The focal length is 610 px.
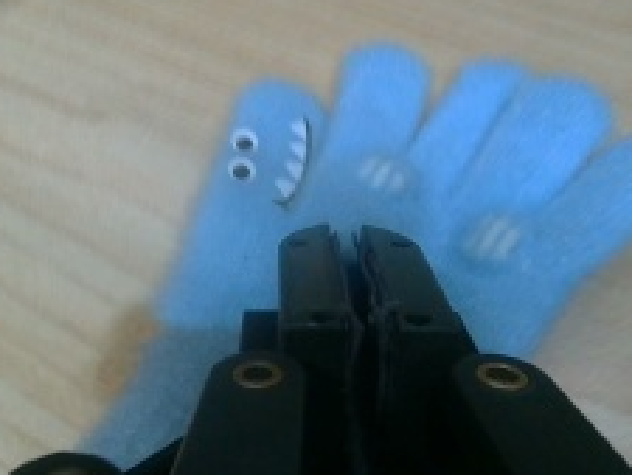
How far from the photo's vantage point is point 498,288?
0.343 ft

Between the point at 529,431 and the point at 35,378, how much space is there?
0.09m

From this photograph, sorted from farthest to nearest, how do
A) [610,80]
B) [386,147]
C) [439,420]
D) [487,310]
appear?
[610,80] → [386,147] → [487,310] → [439,420]

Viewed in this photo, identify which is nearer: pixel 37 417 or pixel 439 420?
pixel 439 420

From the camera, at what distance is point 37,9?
15.2 centimetres

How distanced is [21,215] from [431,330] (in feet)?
0.30

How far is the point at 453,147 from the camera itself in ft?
0.41

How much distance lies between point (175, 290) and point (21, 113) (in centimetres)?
6.4

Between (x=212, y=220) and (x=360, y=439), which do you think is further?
(x=212, y=220)

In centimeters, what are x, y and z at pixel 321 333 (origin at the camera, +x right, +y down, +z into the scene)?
(0.1, 1.2, 7.6)

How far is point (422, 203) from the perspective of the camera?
0.380 feet

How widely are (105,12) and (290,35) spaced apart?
1.87 inches

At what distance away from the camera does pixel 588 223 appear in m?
0.11

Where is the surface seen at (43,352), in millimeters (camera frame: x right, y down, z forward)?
(-52, 22, 113)

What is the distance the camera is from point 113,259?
0.12m

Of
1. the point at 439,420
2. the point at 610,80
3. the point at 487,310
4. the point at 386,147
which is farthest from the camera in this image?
the point at 610,80

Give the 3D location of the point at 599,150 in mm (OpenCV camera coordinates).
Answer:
(56, -17, 125)

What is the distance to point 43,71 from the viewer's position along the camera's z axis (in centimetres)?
14.3

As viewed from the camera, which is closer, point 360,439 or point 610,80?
point 360,439

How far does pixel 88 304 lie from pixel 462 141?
81 mm

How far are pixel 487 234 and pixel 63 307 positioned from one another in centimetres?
8.2

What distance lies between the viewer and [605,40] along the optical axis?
0.523ft

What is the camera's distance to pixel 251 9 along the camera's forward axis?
15.7 cm
